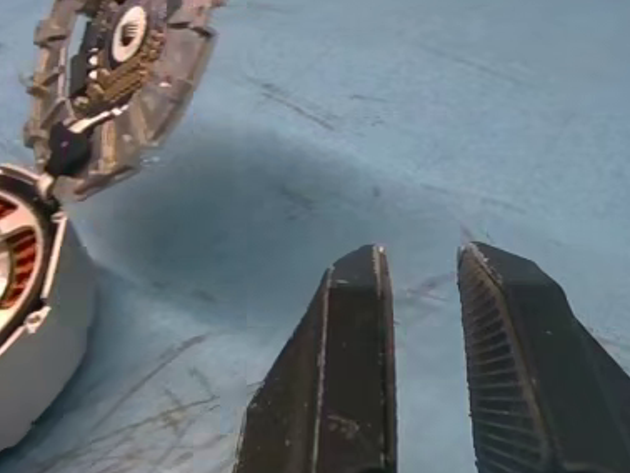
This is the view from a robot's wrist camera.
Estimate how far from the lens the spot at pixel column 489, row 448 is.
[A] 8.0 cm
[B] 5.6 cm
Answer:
[A] 8.0 cm
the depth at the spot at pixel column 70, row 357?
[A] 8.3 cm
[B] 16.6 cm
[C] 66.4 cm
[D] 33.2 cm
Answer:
[B] 16.6 cm
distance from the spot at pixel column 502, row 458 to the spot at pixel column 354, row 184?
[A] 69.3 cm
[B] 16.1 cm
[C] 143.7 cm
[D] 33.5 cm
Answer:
[B] 16.1 cm
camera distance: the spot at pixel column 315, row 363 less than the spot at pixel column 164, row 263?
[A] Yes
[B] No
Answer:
[A] Yes
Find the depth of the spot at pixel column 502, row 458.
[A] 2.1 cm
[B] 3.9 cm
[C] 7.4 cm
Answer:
[C] 7.4 cm
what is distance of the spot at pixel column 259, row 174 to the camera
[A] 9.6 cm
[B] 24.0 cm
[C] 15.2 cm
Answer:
[B] 24.0 cm
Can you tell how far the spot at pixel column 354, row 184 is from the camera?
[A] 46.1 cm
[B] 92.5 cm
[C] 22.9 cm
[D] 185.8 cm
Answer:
[C] 22.9 cm
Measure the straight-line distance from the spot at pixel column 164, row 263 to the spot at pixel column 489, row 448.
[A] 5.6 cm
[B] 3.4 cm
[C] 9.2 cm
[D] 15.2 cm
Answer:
[D] 15.2 cm
